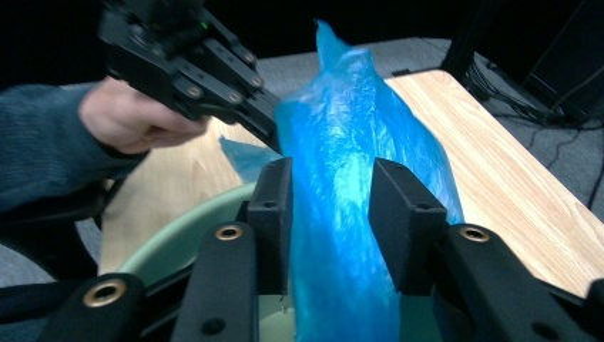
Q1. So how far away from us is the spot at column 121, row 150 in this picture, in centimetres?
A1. Looks like 26.1 cm.

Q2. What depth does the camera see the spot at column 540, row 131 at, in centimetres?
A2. About 136.4 cm from the camera.

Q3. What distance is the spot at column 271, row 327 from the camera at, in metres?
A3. Estimated at 0.307 m.

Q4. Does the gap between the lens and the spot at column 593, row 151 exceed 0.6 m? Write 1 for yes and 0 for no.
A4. 1

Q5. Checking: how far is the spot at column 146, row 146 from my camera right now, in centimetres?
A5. 25.9 cm or so.

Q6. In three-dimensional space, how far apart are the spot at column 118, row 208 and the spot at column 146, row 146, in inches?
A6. It comes to 7.3 in.

